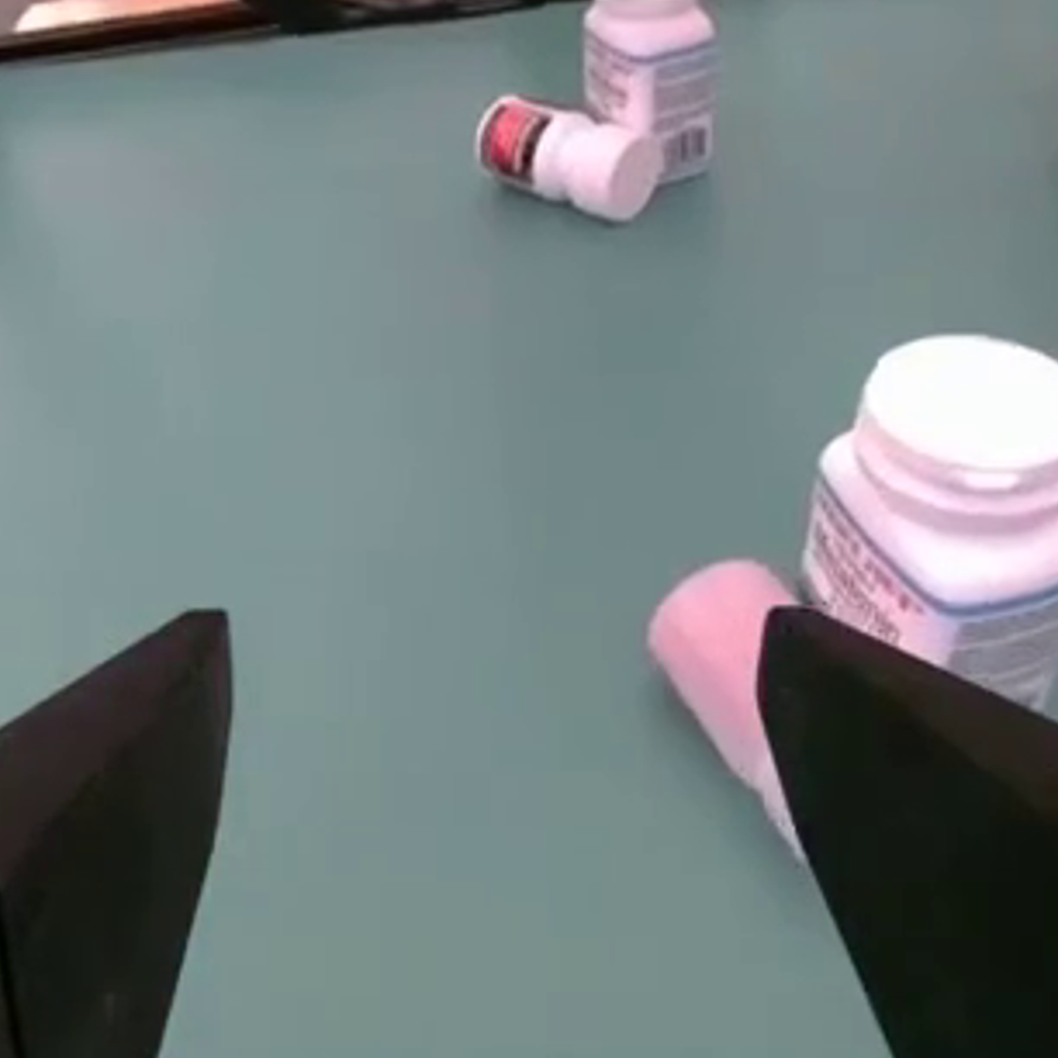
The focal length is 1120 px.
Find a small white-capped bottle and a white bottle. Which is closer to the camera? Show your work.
Small white-capped bottle: at (575, 160), depth ≈ 42.1 cm
White bottle: at (952, 554), depth ≈ 20.4 cm
Depths: 20.4 < 42.1
Answer: white bottle
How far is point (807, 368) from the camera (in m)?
0.348
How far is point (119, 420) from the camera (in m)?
0.379
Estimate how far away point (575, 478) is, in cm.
32.7
